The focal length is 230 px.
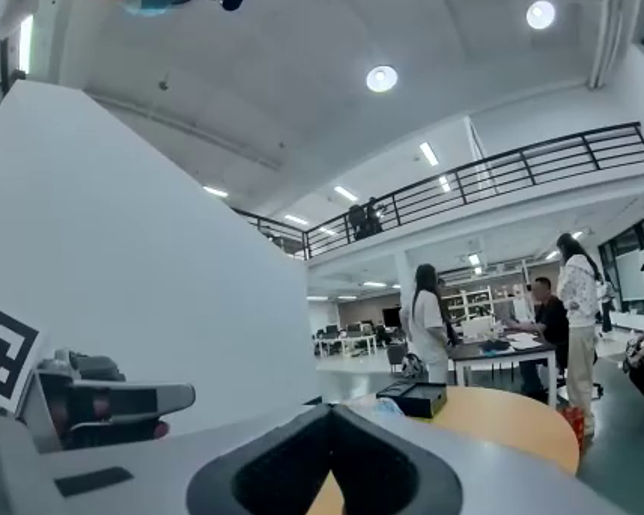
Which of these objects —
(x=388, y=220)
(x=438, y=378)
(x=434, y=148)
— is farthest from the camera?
(x=434, y=148)

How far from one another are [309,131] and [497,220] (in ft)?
14.721

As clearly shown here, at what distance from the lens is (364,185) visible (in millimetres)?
7228

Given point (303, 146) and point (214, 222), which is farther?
point (303, 146)

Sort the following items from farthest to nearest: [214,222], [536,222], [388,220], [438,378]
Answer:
1. [388,220]
2. [536,222]
3. [214,222]
4. [438,378]

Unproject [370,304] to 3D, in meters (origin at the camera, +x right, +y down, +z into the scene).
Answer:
(1.584, 1.527, 7.128)

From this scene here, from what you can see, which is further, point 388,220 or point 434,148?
point 434,148

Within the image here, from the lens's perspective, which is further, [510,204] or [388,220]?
[388,220]

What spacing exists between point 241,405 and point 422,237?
3762 mm

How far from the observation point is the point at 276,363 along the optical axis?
234.7 centimetres

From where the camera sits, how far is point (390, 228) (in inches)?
181.28

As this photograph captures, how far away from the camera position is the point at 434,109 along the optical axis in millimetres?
4224

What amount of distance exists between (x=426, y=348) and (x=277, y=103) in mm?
5395

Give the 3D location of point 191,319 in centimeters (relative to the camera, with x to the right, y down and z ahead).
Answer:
(-108.0, 48.7, 170.0)

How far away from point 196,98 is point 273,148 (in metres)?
2.166

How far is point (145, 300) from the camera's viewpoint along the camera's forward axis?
1416 mm

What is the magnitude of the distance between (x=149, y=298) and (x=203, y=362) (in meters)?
0.667

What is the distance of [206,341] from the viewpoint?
1.748 metres

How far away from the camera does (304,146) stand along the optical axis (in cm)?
567.1

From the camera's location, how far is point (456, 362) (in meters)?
1.432

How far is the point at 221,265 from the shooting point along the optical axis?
86.15 inches

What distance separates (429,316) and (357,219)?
3.756m

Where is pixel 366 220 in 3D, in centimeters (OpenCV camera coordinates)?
(97.1, -82.8, 498.5)
